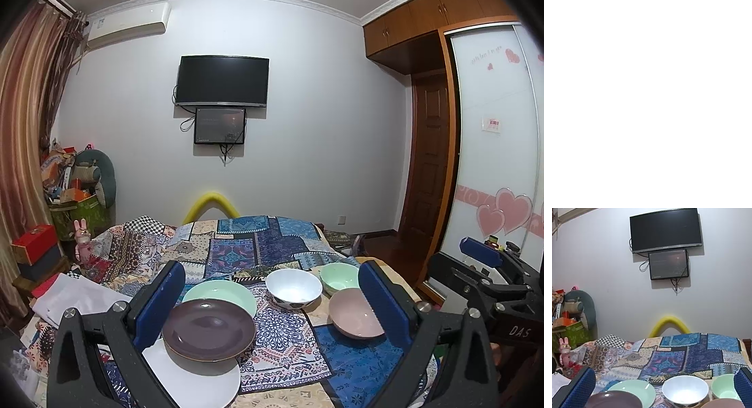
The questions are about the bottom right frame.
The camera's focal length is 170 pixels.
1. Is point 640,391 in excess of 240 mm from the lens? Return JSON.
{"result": true}
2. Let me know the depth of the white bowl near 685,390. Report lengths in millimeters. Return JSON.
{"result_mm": 493}
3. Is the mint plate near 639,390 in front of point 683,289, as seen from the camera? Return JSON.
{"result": true}
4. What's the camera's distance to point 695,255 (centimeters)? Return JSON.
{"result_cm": 161.5}
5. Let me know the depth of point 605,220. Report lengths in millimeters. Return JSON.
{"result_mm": 1778}
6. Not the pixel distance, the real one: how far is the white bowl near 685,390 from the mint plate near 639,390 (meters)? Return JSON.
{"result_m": 0.168}
